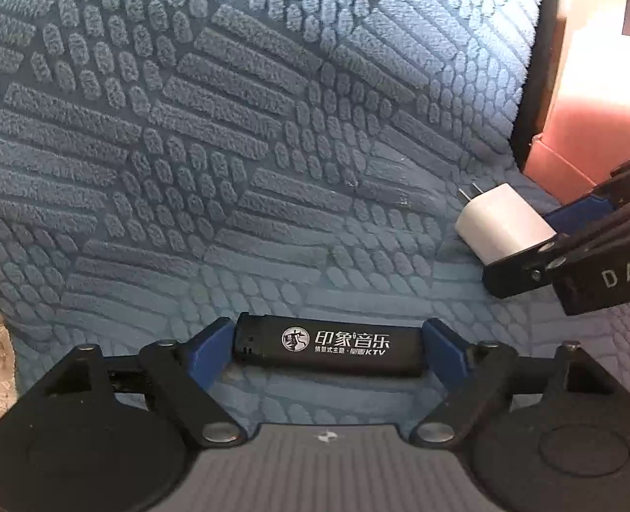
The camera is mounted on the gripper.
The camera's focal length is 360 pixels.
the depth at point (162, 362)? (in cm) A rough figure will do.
9 centimeters
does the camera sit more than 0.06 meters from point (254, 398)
yep
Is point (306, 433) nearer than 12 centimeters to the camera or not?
yep
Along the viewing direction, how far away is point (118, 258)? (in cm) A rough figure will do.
16 centimeters
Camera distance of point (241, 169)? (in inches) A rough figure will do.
7 inches
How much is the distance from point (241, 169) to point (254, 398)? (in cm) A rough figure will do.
11 centimeters
